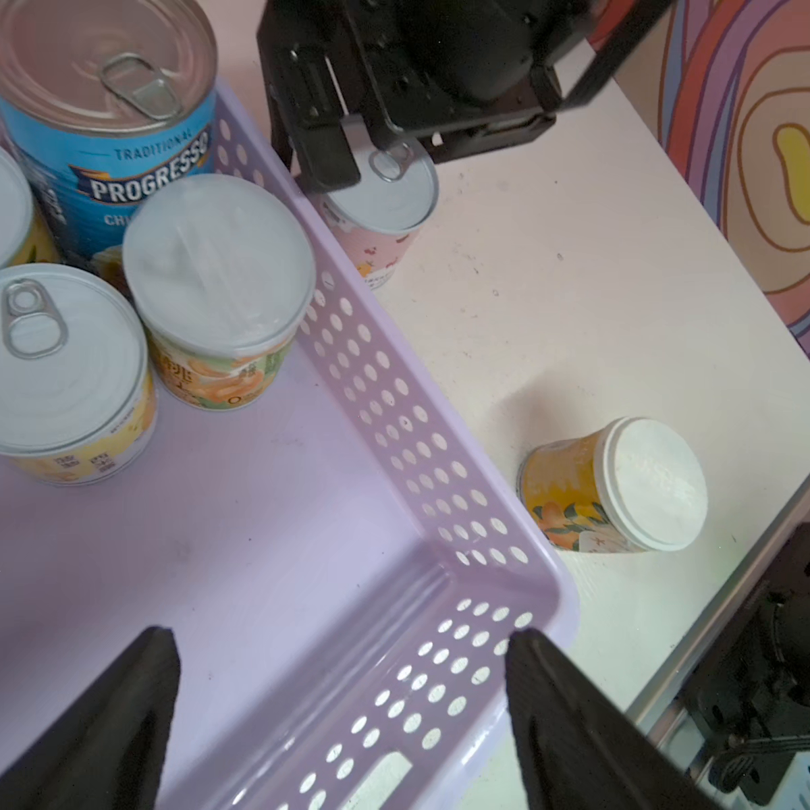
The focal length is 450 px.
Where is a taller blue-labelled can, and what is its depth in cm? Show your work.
Position in the image: (111, 160)
Edges: (7, 138), (214, 37)
Span in pixels = sqrt((214 - 7)**2 + (138 - 37)**2) = 230 px
Real span ~ 8.6 cm
Distance from the camera = focal length * real span / span in pixels = 450 * 8.6 / 230 = 16.8 cm
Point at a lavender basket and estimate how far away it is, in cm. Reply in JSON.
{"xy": [397, 420], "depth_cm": 23.5}
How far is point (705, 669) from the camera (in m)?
0.285
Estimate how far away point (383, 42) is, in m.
0.175
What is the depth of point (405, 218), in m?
0.251
